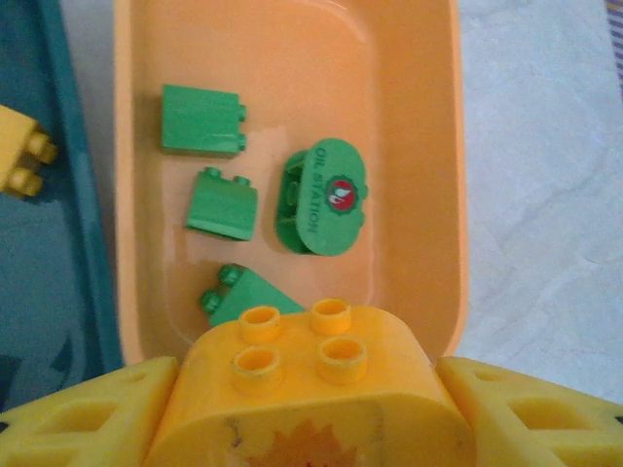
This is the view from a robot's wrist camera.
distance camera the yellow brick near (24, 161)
about 16 cm

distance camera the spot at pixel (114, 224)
about 18 cm

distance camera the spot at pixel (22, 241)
about 17 cm

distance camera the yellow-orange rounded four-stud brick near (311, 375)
about 7 cm

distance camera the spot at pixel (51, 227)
about 18 cm

